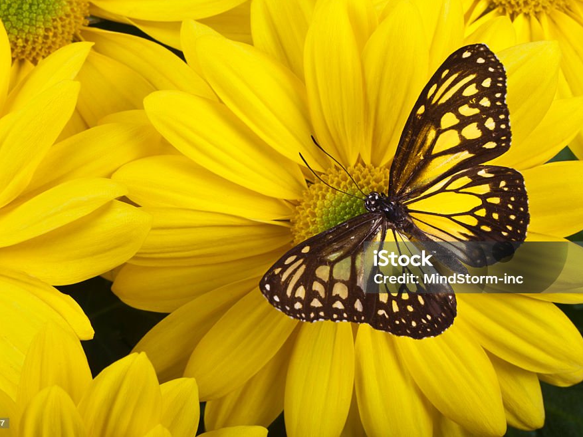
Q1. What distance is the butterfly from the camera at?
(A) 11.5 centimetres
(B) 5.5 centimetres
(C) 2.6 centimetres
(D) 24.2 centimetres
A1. D

